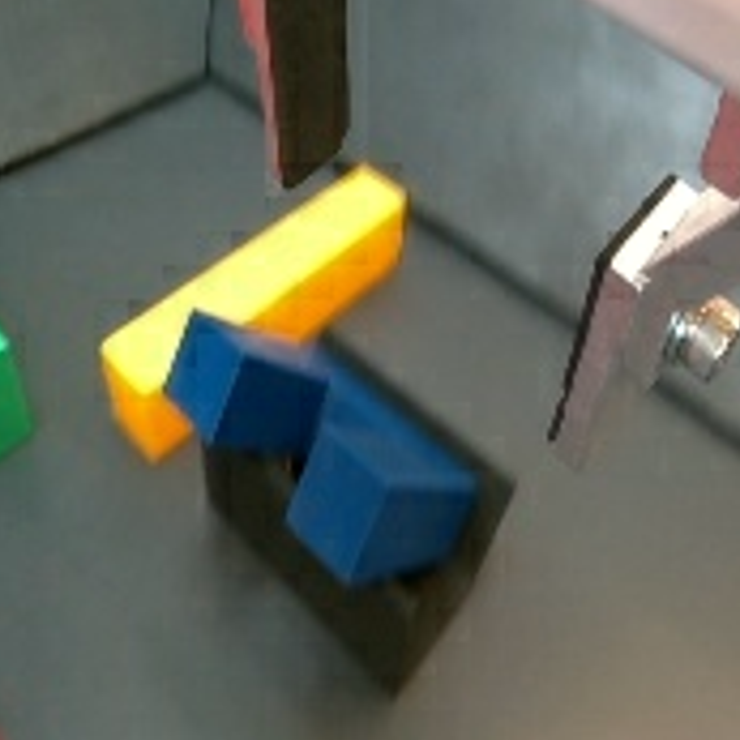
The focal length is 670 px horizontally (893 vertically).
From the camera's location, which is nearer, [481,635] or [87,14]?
[481,635]

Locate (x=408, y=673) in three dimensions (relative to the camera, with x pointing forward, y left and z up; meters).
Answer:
(0.277, -0.016, -0.096)

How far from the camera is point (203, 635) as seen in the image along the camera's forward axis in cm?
28.7

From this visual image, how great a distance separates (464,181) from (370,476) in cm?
28.8

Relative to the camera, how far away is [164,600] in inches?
11.64

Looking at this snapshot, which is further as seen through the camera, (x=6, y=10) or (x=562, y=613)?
(x=6, y=10)

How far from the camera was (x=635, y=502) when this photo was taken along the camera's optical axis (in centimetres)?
35.2

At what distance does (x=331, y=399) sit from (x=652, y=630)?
171 mm

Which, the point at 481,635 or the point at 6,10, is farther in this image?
the point at 6,10

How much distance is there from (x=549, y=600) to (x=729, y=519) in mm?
117

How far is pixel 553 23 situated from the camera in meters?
0.462

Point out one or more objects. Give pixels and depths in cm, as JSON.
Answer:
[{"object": "fixture", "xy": [387, 600], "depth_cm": 25.1}, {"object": "yellow bar", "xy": [263, 293], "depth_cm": 36.7}]

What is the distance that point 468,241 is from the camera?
46.8 cm

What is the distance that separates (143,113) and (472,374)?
0.325m

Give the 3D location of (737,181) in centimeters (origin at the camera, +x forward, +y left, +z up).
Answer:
(9.7, -5.4, 2.1)

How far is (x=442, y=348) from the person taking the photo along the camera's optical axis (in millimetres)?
411

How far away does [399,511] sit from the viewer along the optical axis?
238mm

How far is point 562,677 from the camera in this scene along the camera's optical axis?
289 mm
